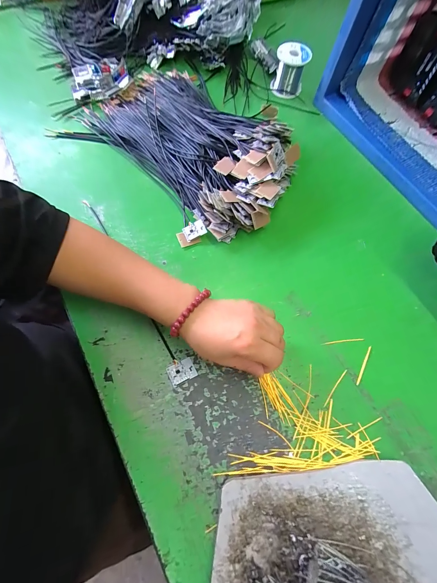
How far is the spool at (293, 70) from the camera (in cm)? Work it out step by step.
Endpoints: (298, 42), (280, 97)
Actual span ~ 11.3 cm
Span in pixels = sqrt((298 - 280)**2 + (97 - 42)**2) = 58 px
Focal length ~ 260 px
Distance = focal length * actual span / span in pixels = 260 * 11.3 / 58 = 50.7 cm
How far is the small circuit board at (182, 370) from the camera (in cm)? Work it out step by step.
Endpoints: (168, 378), (194, 366)
Actual span ~ 3.5 cm
Span in pixels = sqrt((194 - 168)**2 + (378 - 366)**2) = 29 px
Distance = focal length * actual span / span in pixels = 260 * 3.5 / 29 = 31.4 cm
